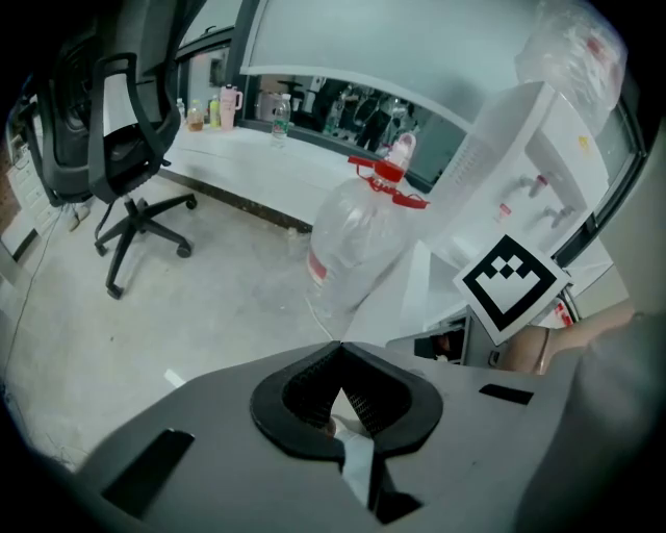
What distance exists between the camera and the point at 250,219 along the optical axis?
0.80 meters

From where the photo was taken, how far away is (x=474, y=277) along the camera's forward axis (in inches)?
4.03

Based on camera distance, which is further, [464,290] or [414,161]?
[414,161]

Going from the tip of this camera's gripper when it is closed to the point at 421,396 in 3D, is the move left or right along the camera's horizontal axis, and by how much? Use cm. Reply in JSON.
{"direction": "right", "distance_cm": 2.3}

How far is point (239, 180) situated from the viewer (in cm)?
69.3

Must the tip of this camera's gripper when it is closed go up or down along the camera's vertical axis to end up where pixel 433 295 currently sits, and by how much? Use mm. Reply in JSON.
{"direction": "down", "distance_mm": 48}

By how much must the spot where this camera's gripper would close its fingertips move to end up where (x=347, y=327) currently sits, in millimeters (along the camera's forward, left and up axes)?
(473, -37, -189)

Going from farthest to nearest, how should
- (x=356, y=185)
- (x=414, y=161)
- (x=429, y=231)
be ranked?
(x=414, y=161) → (x=429, y=231) → (x=356, y=185)

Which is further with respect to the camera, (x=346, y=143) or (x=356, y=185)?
(x=346, y=143)

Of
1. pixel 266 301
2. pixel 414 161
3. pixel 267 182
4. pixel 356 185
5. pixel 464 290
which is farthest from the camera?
pixel 414 161

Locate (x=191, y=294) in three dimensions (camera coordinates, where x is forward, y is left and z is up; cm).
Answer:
(47.6, 55.1, -11.3)

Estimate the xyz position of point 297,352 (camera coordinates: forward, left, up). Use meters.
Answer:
(0.087, 0.023, -0.053)

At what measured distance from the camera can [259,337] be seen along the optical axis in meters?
0.47

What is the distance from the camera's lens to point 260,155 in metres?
0.58

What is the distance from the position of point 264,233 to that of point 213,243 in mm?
257

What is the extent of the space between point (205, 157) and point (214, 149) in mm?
114

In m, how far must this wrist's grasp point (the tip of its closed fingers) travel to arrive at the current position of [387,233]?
0.26

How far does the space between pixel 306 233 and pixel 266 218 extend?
0.25m

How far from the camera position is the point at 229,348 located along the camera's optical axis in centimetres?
42.1

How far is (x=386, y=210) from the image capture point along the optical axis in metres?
0.30

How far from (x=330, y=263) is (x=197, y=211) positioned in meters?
0.92

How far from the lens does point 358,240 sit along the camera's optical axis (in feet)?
1.02

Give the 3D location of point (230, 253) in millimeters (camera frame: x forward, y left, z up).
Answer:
(636, 475, 51)

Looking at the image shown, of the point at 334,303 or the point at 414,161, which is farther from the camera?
the point at 414,161

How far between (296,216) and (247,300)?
1.469 feet

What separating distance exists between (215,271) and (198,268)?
0.289ft

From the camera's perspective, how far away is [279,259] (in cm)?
69.2
